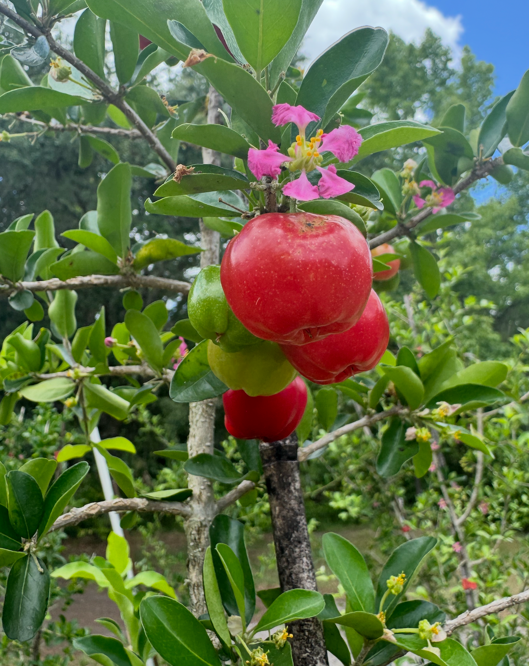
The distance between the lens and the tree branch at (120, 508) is 15.1 cm.
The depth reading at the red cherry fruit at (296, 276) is 10.7 cm.
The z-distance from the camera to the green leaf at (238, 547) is 15.3 cm.
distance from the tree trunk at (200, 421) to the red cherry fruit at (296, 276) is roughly 9.7 cm
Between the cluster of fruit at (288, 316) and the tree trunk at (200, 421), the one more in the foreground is the cluster of fruit.
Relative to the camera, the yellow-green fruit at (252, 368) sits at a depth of 13.4 cm.
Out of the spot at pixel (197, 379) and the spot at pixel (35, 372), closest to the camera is the spot at pixel (197, 379).
